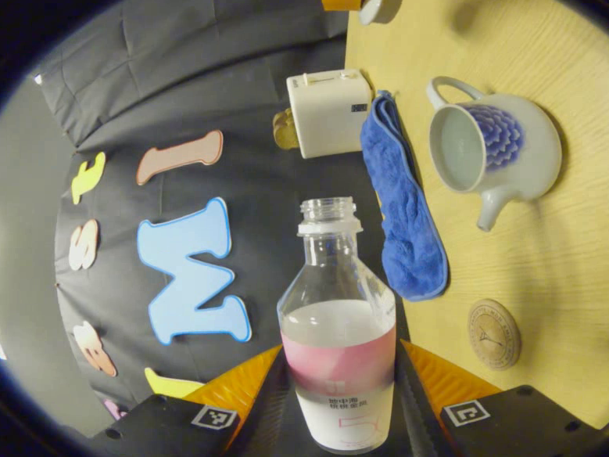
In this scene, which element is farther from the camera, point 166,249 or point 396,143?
point 166,249

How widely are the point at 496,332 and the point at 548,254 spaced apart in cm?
13.1

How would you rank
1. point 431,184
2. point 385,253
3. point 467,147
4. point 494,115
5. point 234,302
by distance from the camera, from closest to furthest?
point 494,115
point 467,147
point 431,184
point 385,253
point 234,302

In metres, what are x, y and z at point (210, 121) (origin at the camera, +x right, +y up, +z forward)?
(-0.324, 0.405, 0.730)

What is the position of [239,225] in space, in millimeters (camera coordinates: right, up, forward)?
(-167, 9, 625)

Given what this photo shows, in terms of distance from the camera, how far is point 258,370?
102 mm

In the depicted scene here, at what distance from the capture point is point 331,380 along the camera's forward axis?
3.83 inches

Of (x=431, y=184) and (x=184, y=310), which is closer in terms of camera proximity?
(x=431, y=184)

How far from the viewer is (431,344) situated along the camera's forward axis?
391 mm

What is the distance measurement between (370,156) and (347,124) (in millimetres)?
127

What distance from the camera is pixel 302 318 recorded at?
0.348 ft

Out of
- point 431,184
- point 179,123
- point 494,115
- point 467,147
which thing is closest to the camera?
point 494,115

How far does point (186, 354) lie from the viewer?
0.55 meters

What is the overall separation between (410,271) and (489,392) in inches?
13.64

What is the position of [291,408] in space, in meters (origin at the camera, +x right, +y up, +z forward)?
(-0.052, -0.537, 0.502)

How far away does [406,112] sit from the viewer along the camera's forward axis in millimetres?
327

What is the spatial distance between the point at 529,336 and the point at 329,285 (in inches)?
8.56

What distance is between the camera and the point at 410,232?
1.285ft

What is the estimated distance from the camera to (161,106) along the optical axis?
63.7 cm

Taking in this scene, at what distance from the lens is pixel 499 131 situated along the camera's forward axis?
0.09m

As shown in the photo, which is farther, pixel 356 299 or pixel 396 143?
pixel 396 143

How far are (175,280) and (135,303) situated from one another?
0.617 feet

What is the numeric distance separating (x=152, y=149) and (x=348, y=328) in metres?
0.92
